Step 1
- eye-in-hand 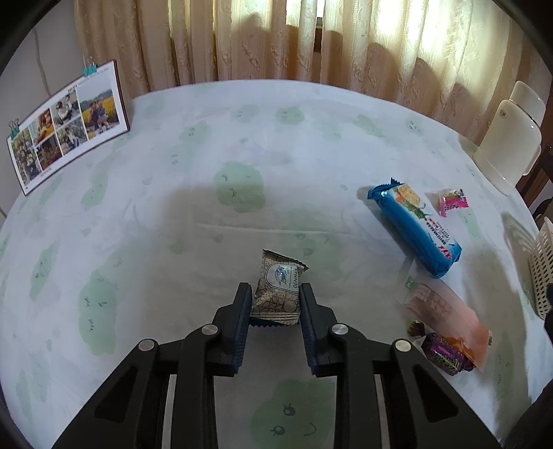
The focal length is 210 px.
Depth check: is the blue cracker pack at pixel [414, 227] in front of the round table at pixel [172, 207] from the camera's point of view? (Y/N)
Y
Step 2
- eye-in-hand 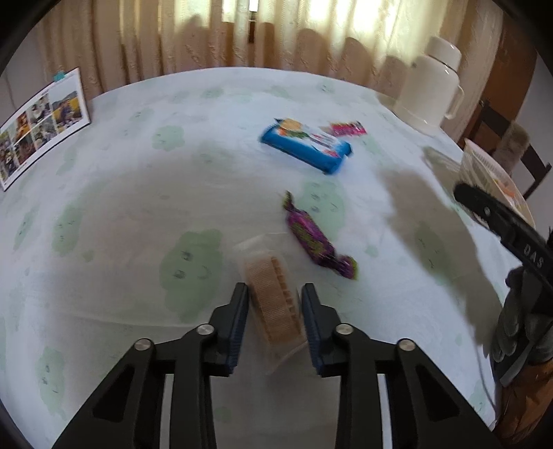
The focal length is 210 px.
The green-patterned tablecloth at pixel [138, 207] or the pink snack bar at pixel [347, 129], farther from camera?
It's the pink snack bar.
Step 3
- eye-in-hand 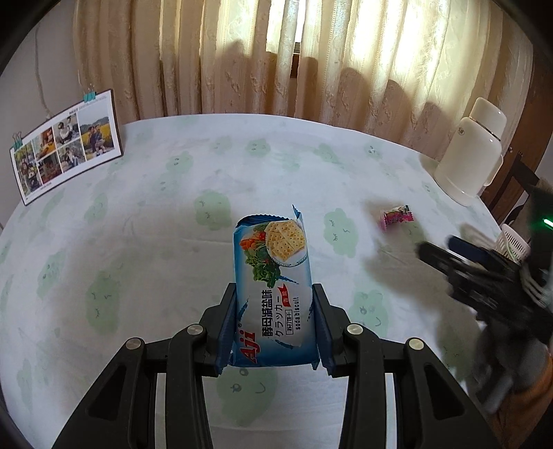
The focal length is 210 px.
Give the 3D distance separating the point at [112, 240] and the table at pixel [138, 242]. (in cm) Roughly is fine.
Straight line: 4 cm.
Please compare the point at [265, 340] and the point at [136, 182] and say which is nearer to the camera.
Looks like the point at [265, 340].
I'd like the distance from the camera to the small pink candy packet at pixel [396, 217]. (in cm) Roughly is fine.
Roughly 25 cm from the viewpoint.
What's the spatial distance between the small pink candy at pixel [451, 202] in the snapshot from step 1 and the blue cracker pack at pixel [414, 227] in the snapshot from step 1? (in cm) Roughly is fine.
Around 10 cm.
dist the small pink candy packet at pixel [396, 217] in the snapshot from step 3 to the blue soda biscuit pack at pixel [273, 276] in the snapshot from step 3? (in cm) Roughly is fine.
I'd say 23 cm.
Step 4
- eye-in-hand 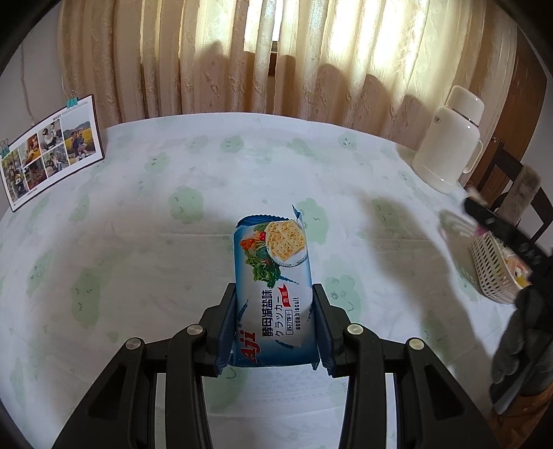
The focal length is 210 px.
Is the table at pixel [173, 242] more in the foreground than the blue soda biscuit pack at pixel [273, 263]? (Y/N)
N
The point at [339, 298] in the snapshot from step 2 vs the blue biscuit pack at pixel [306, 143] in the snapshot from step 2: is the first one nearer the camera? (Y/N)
Y
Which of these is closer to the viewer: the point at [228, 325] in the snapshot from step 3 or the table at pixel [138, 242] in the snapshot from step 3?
The point at [228, 325] in the snapshot from step 3 is closer.
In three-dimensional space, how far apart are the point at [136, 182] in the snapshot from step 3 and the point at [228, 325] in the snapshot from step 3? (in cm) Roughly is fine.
About 29 cm, straight-line.
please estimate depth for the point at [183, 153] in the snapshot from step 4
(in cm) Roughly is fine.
Close to 32 cm.
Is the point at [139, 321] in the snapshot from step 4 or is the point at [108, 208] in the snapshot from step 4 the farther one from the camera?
The point at [108, 208] in the snapshot from step 4 is more distant.
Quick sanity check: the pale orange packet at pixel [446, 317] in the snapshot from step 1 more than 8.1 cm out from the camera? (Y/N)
Y
